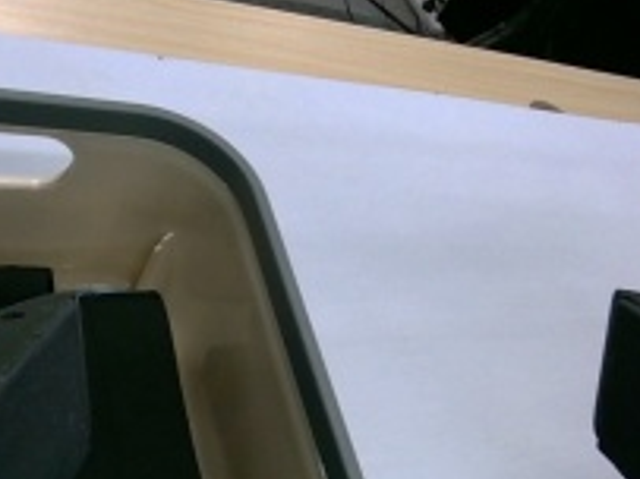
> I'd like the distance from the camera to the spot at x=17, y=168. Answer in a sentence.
From where the picture was taken, the spot at x=17, y=168 is about 0.298 m away.
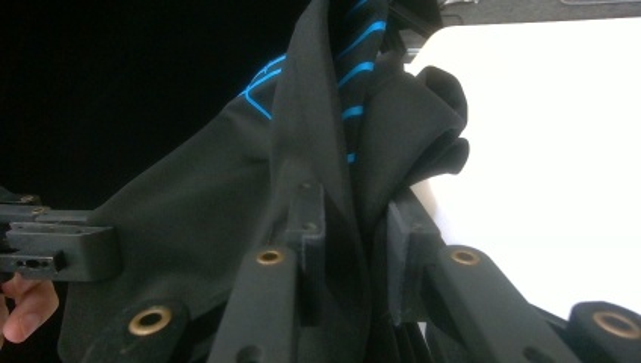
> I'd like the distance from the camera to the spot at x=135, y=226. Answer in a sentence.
From where the picture was taken, the spot at x=135, y=226 is about 0.148 m away.
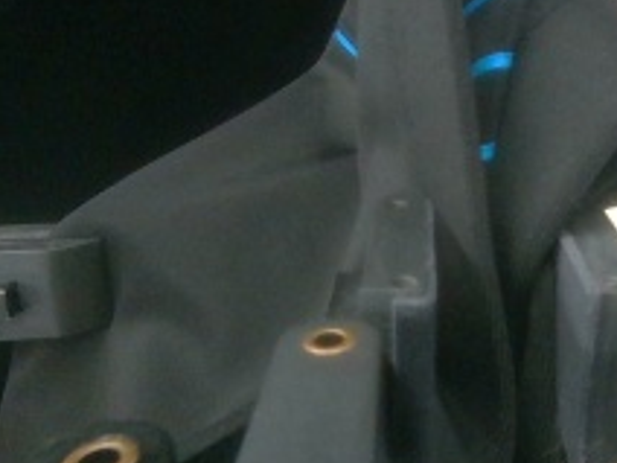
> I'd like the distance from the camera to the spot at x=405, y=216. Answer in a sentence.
From where the picture was taken, the spot at x=405, y=216 is about 0.090 m away.
